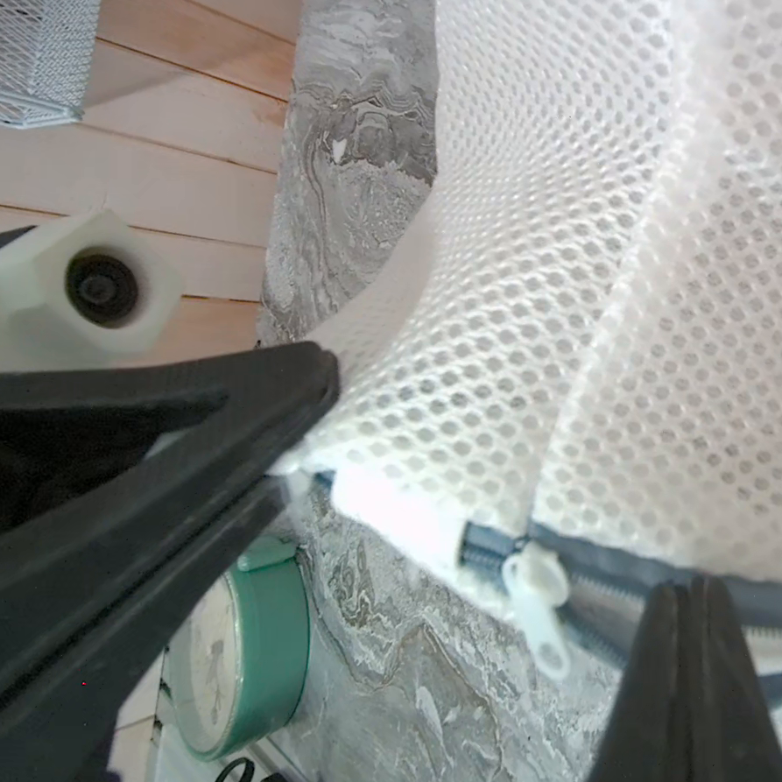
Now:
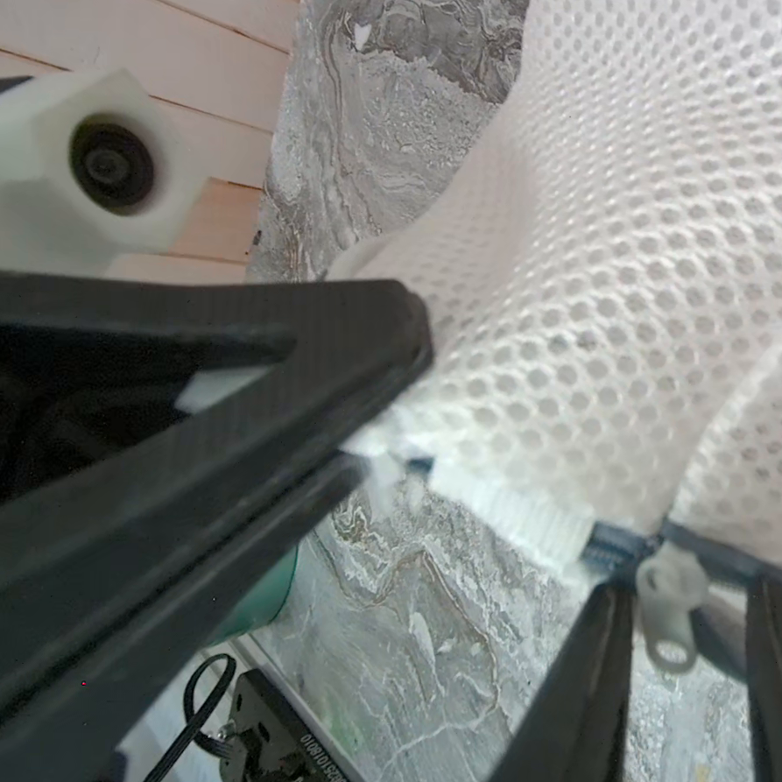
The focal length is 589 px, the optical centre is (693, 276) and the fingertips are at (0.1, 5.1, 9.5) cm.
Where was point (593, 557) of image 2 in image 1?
[473, 562]
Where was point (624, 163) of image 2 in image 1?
[494, 225]
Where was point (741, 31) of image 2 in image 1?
[562, 110]
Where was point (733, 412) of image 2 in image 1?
[571, 407]
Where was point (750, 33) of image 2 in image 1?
[568, 110]
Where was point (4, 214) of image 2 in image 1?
[14, 336]
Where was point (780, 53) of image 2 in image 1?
[587, 121]
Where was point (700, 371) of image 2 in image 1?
[544, 381]
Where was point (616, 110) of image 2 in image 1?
[492, 187]
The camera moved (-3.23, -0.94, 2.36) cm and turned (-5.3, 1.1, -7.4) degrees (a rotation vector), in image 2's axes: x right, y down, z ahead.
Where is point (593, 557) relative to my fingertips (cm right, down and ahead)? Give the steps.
Match in image 1: (473, 562)
Lens distortion: small
Corrected for the turn = (473, 562) rotated by (5.3, -1.1, 7.4) degrees = (438, 469)
Parallax in x = 438 - 593 = -155 px
Pixels from centre = 438 - 693 = -255 px
Depth = (focal length · move right - pixels from centre · move ahead) / parallax = (589 · (-3.23) - (-255) · 2.36) / (-155) = (-1902.47 - (-601.8)) / (-155) = -1300.67 / (-155) = 8.4 cm
Right of the camera ≈ -1.4 cm
Down from the camera ≈ 3.7 cm
Offset = (right, down, depth) - fingertips = (-1.4, 3.7, 8.4) - (0.1, 5.1, 9.5) = (-1.5, -1.4, -1.1) cm
Between the fingers? maybe
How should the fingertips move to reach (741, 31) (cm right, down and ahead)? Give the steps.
Match in image 1: (562, 110)
Lens distortion: small
Corrected for the turn = (562, 110) rotated by (5.3, -1.1, 7.4) degrees = (573, 32)
Parallax in x = 573 - 741 = -168 px
Pixels from centre = 573 - 693 = -120 px
Depth = (focal length · move right - pixels from centre · move ahead) / parallax = (589 · (-3.23) - (-120) · 2.36) / (-168) = (-1902.47 - (-283.2)) / (-168) = -1619.27 / (-168) = 9.6 cm
Right of the camera ≈ 0.8 cm
Down from the camera ≈ -3.7 cm
Offset = (right, down, depth) - fingertips = (0.8, -3.7, 9.6) - (0.1, 5.1, 9.5) = (0.7, -8.8, 0.1) cm
Between the fingers? no
